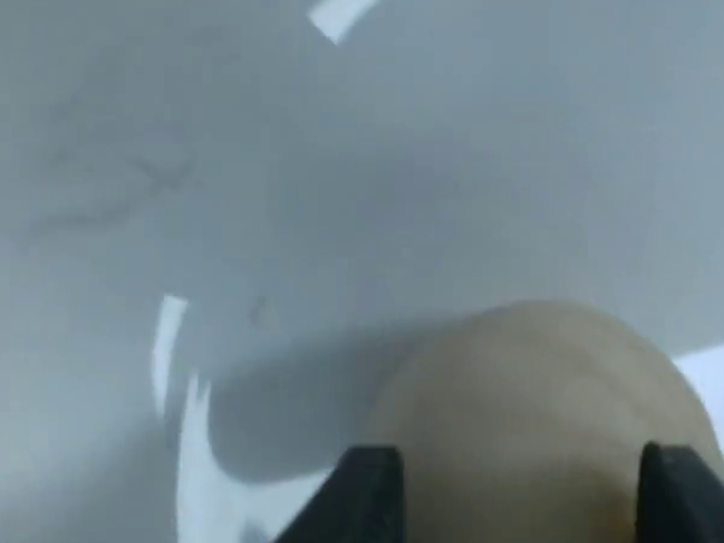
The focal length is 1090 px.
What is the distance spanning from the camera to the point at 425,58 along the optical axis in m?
0.137

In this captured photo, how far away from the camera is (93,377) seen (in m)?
0.141

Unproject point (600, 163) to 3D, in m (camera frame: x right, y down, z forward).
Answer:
(0.033, -0.015, 0.146)

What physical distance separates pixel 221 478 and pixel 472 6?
2.86 inches

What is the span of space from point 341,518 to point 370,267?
53 mm

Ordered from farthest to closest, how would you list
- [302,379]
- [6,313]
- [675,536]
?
1. [302,379]
2. [6,313]
3. [675,536]

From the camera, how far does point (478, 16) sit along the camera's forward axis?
13.5 centimetres

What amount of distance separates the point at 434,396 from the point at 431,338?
0.099 ft

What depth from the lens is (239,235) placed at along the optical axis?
0.465 ft

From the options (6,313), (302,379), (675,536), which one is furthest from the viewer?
(302,379)

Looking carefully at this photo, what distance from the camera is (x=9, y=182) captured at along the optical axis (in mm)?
125

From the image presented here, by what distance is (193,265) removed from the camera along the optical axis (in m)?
0.142

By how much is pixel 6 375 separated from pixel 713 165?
9.5 cm

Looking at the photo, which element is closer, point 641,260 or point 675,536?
point 675,536

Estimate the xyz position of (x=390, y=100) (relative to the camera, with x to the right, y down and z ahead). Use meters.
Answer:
(0.004, -0.022, 0.138)

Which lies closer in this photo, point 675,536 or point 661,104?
point 675,536

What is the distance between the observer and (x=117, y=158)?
132 mm

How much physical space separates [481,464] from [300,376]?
4.2 centimetres

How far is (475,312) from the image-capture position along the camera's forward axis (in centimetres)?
15.1

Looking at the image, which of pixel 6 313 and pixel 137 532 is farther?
pixel 137 532

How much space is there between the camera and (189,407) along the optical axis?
14.9 cm

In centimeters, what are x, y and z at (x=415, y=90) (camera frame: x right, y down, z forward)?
(0.7, -2.3, 13.8)
